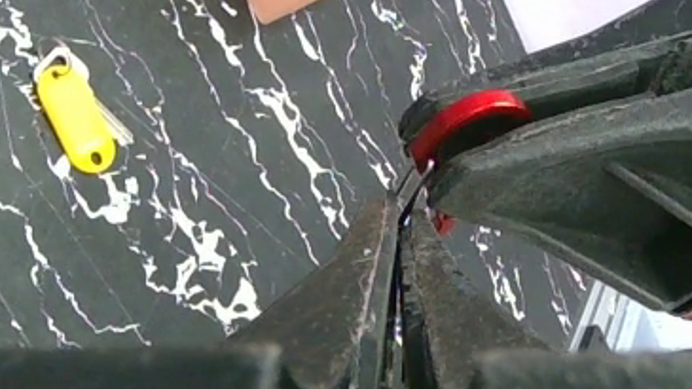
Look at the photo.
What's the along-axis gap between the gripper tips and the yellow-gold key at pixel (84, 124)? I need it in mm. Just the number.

122

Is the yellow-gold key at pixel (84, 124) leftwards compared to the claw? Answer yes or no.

yes

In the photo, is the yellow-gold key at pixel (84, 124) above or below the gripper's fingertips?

above

